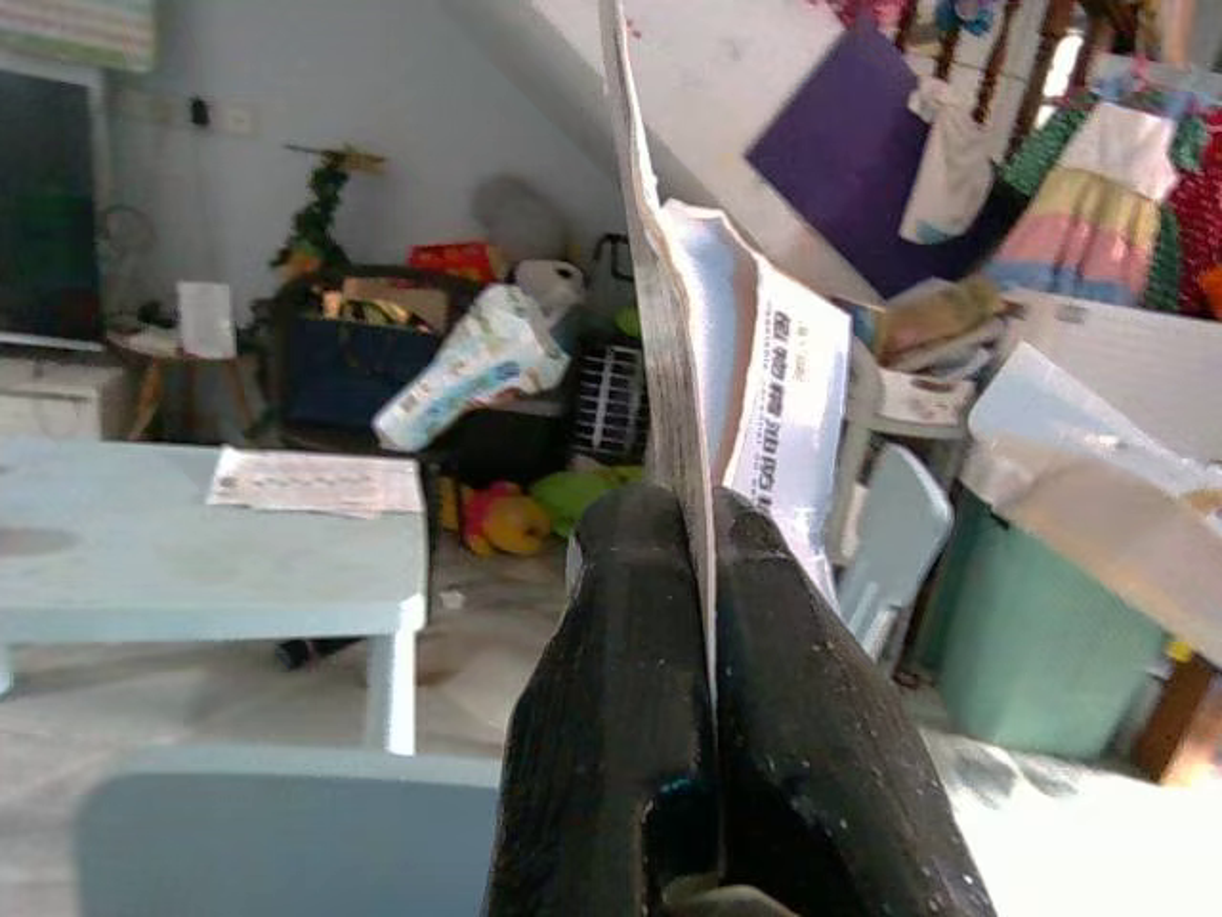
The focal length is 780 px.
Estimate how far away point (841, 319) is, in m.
0.14
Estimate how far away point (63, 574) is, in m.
0.90
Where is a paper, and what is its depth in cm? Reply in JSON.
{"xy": [291, 482], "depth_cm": 119.5}
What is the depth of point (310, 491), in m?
1.17
